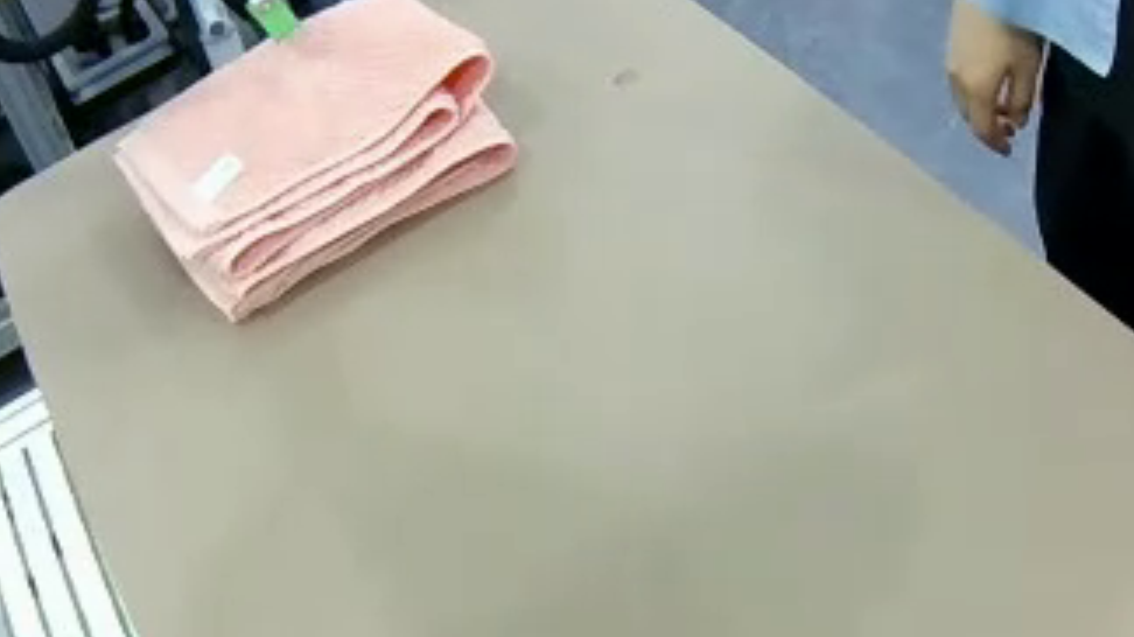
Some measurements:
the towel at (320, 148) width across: 27.0 cm
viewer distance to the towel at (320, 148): 84.3 cm
